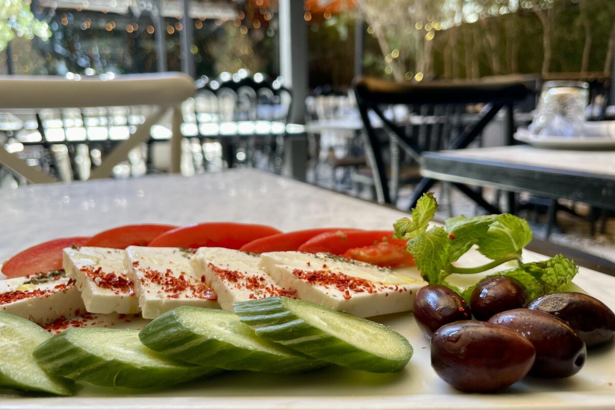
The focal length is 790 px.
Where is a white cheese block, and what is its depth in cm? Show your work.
Location: (342, 282)
Endpoints: (259, 264), (412, 299)
Apparent span = √((412 − 259)² + (299 − 264)²) = 157 px
True span ≈ 5.6 cm
Distance = focal length × true span ÷ apparent span = 790 × 5.6 ÷ 157 = 28.2 cm
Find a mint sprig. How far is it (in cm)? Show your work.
Location: (487, 243)
Endpoints: (393, 225), (575, 273)
Apparent span = √((575 − 393)² + (273 − 225)²) = 188 px
True span ≈ 7.0 cm
Distance = focal length × true span ÷ apparent span = 790 × 7.0 ÷ 188 = 29.4 cm
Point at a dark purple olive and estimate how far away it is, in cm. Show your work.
Location: (480, 356)
Endpoints: (431, 351), (533, 361)
Apparent span = √((533 − 431)² + (361 − 351)²) = 102 px
True span ≈ 2.8 cm
Distance = focal length × true span ÷ apparent span = 790 × 2.8 ÷ 102 = 21.7 cm
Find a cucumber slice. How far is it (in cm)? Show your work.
Location: (220, 343)
Endpoints: (146, 326), (322, 365)
Apparent span = √((322 − 146)² + (365 − 326)²) = 180 px
True span ≈ 5.2 cm
Distance = focal length × true span ÷ apparent span = 790 × 5.2 ÷ 180 = 22.8 cm
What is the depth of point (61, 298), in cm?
28.1
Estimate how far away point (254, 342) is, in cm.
23.3
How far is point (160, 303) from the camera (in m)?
0.264
